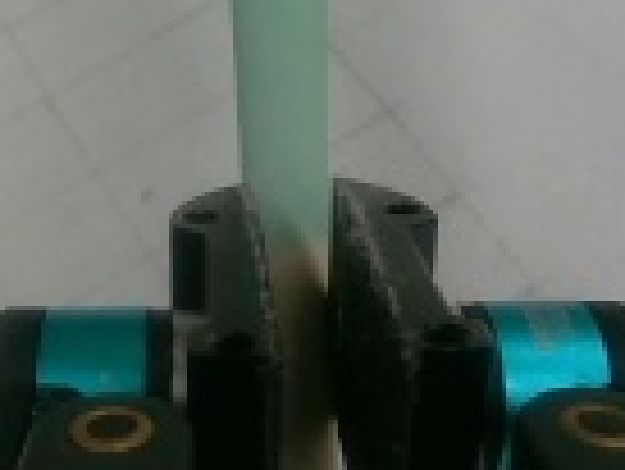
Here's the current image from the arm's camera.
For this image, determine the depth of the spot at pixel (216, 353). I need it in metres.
Roughly 0.076 metres from the viewpoint.

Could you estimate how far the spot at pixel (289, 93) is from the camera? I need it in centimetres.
Approximately 10.1 centimetres.

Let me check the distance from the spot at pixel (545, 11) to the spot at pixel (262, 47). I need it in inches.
Roughly 3.6 inches in a straight line.

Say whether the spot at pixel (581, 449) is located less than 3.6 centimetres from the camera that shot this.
No

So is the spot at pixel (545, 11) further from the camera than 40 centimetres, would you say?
No

